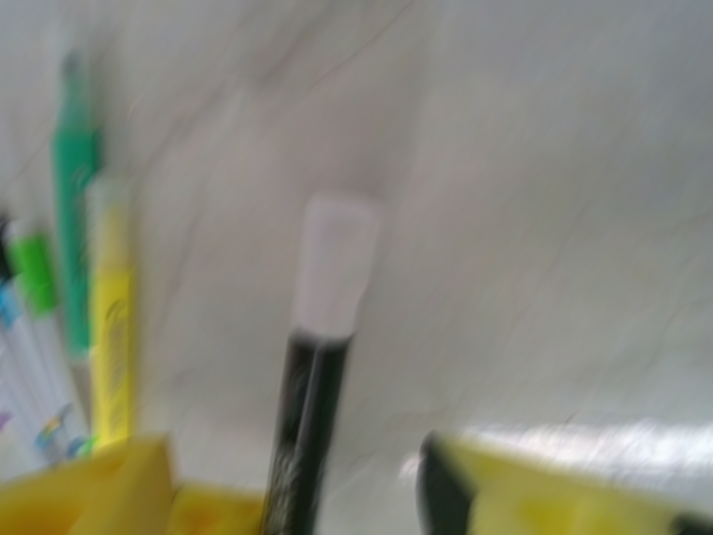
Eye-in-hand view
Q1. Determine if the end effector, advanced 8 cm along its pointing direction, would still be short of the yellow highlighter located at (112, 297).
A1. yes

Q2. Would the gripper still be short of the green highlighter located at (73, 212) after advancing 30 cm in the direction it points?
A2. no

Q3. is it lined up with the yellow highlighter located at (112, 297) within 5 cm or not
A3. no

